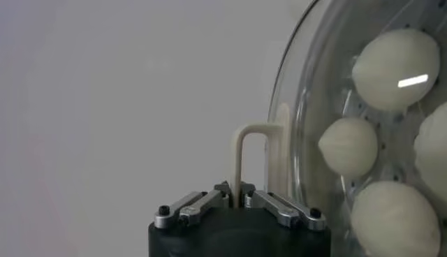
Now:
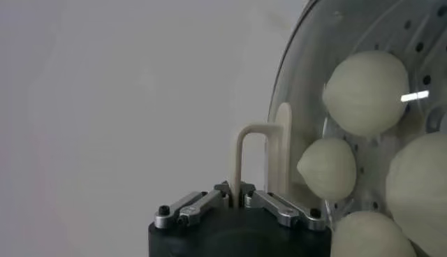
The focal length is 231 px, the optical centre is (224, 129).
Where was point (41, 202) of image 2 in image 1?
[60, 173]
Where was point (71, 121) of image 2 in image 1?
[93, 97]
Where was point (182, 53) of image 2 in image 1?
[204, 37]
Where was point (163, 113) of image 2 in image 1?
[182, 94]
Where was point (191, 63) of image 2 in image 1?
[213, 48]
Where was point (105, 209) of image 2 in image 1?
[120, 184]
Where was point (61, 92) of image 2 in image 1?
[85, 68]
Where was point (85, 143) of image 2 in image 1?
[105, 119]
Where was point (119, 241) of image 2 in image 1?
[132, 215]
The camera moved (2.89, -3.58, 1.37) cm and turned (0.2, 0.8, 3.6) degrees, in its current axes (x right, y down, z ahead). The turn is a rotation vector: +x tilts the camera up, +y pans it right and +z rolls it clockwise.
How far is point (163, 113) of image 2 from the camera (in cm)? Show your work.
In image 1: (182, 94)
Lens distortion: small
Without the rotation = (182, 94) rotated by (-0.2, -0.8, -3.6) degrees = (177, 98)
Parallax in y = 98 - 113 = -15 px
Pixels from centre = 98 - 129 = -31 px
Depth = (focal length * move down - pixels from centre * move ahead) / parallax = (231 * (-3.58) - (-31) * 1.37) / (-15) = (-826.98 - (-42.47)) / (-15) = -784.51 / (-15) = 52.3 cm
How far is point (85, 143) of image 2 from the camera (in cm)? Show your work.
In image 1: (105, 119)
Lens distortion: small
Without the rotation = (105, 119) rotated by (-0.2, -0.8, -3.6) degrees = (101, 127)
Parallax in x = 101 - 85 = 16 px
Pixels from centre = 101 - 224 = -123 px
Depth = (focal length * move right - pixels from centre * move ahead) / parallax = (231 * 2.89 - (-123) * 1.37) / 16 = (667.59 - (-168.51)) / 16 = 836.1 / 16 = 52.3 cm
